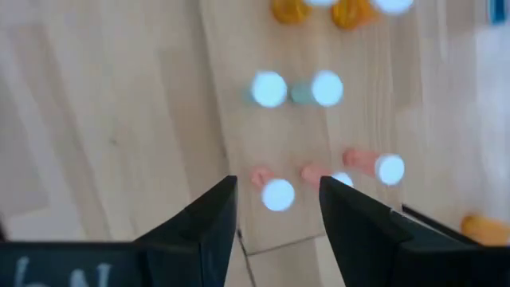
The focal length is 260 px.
What's the spacing between the jaw tips and the small pink bottle near <383, 167>? Give it in mm. A rough figure will do.
Answer:
158
What's the spacing between the jaw tips and the white cap near <279, 194>? Give it in mm. A rough figure will do.
Answer:
104
